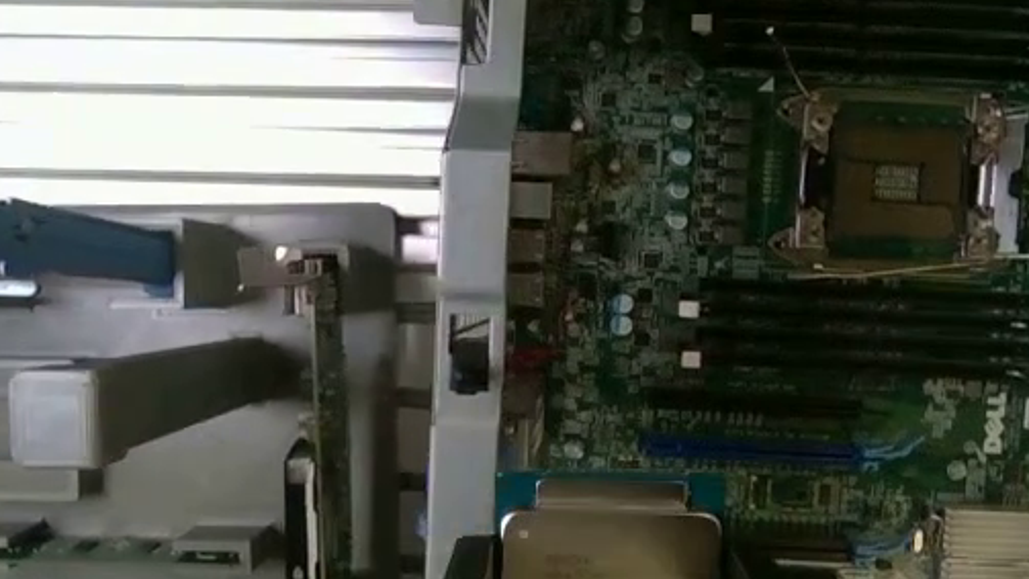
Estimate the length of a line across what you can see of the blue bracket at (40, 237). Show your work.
True span ≈ 2.1 cm
Edges: (37, 275), (44, 208)
Apparent span = √((44 − 37)² + (275 − 208)²) = 67 px
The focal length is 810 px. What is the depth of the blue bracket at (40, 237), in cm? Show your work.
Distance from the camera = focal length × true span ÷ apparent span = 810 × 2.1 ÷ 67 = 25.4 cm
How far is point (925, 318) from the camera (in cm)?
34.1
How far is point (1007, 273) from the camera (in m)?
0.339
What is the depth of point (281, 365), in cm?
36.7
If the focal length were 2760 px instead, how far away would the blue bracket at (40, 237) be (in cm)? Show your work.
Distance from the camera = focal length × true span ÷ apparent span = 2760 × 2.1 ÷ 67 = 86.5 cm
